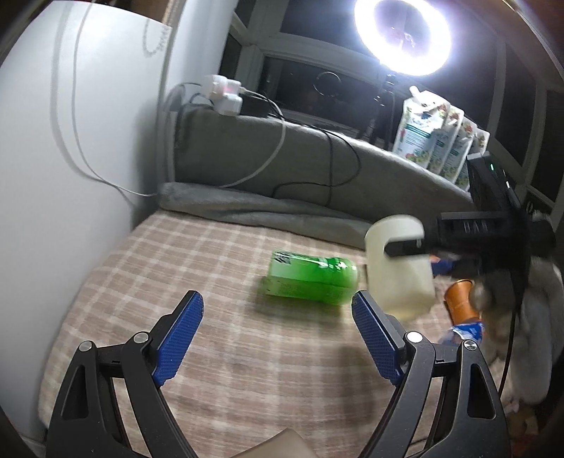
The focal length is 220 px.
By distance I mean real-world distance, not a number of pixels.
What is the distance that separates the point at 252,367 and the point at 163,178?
420mm

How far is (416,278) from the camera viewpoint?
0.173 metres

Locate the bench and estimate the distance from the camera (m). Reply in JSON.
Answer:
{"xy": [212, 275], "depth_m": 0.291}

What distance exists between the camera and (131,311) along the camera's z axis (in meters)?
0.203

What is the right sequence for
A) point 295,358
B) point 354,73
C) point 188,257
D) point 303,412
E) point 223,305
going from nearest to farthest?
1. point 303,412
2. point 295,358
3. point 223,305
4. point 188,257
5. point 354,73

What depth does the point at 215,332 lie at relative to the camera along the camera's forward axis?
21.9 centimetres

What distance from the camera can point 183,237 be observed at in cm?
34.1

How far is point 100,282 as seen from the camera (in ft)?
0.718

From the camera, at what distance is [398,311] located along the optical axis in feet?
0.596

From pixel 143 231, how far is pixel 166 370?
334 millimetres

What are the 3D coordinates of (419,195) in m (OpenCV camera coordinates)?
(0.309, -0.087, 0.398)

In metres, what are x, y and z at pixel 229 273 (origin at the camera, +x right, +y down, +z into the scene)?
(-0.070, 0.056, 0.301)

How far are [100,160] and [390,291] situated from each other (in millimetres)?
425

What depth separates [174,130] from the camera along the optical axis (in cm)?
35.9

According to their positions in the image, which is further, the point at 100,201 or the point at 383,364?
the point at 100,201

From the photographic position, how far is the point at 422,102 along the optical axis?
395 millimetres

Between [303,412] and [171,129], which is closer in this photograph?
[303,412]

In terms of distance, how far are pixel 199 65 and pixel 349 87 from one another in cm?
82.2
